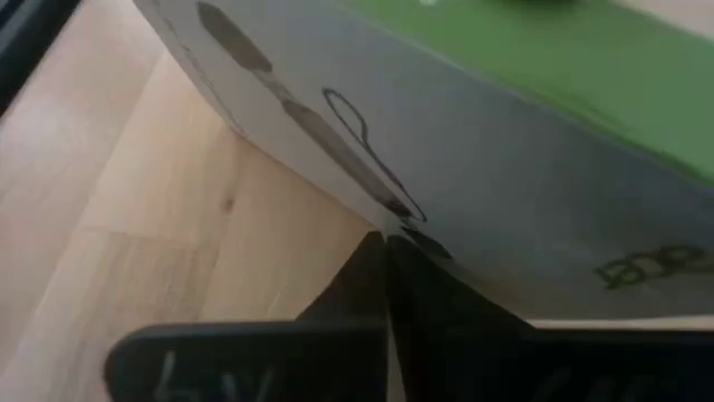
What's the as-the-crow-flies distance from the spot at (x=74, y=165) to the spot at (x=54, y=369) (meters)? That's roughly 0.06 m.
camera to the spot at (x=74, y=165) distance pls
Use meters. Roughly 0.11 m.
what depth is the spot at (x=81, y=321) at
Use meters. The spot at (x=81, y=321) sits about 0.10 m away.
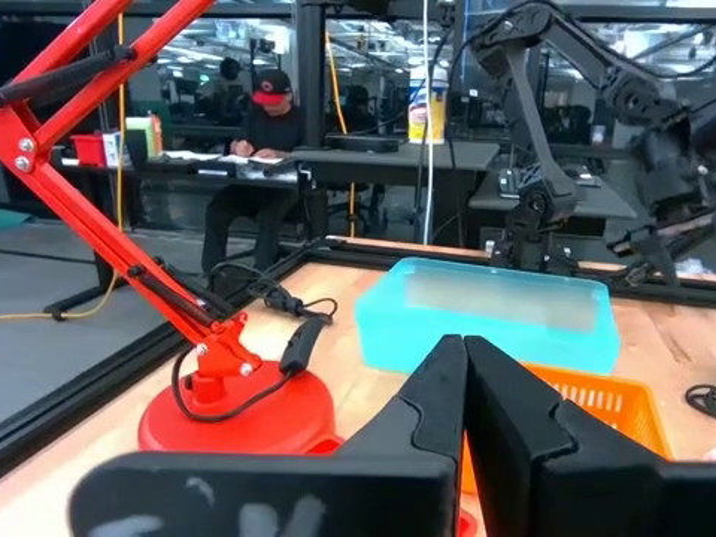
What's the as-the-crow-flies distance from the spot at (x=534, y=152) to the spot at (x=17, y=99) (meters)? That's roughly 0.59 m.
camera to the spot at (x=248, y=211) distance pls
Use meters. Roughly 2.61 m.
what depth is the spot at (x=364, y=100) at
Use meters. The spot at (x=364, y=100) sits about 3.22 m away.
